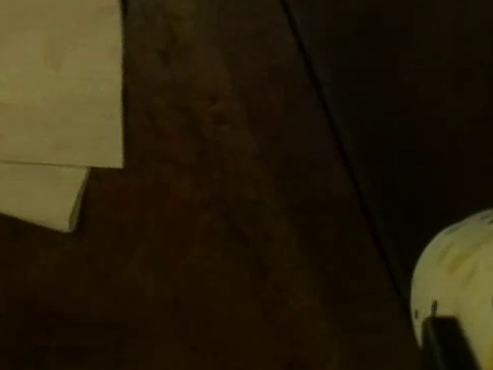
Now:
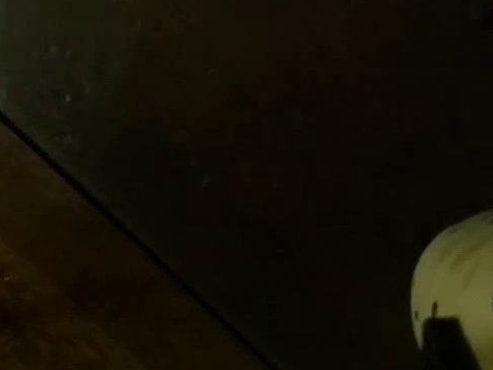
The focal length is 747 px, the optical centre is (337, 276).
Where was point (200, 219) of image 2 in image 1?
[388, 126]
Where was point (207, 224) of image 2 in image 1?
[391, 132]
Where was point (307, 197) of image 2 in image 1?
[478, 144]
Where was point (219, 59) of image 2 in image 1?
[462, 9]
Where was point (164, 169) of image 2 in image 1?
[379, 75]
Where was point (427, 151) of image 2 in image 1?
out of view
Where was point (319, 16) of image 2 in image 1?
out of view
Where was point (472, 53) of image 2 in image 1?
out of view
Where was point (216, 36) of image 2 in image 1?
out of view
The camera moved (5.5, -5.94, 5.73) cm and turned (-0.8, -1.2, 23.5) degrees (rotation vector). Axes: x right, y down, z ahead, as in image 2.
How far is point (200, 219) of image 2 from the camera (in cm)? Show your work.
Match in image 1: (388, 126)
Lens distortion: small
Without the rotation = (388, 126) rotated by (0.8, 1.2, -23.5) degrees = (337, 104)
Shift in x = 337 - 200 = 137 px
Pixels from centre = 337 - 337 = 0 px
Depth = (focal length * move right - pixels from centre * move ahead) / shift = (747 * 5.5 - 0 * 5.73) / 137 = (4108.5 - 0) / 137 = 4108.5 / 137 = 30.0 cm
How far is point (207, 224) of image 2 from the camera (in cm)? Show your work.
Match in image 1: (391, 132)
Lens distortion: small
Without the rotation = (391, 132) rotated by (0.8, 1.2, -23.5) degrees = (342, 108)
Shift in x = 342 - 207 = 135 px
Pixels from centre = 342 - 337 = 5 px
Depth = (focal length * move right - pixels from centre * move ahead) / shift = (747 * 5.5 - 5 * 5.73) / 135 = (4108.5 - 28.65) / 135 = 4079.85 / 135 = 30.2 cm
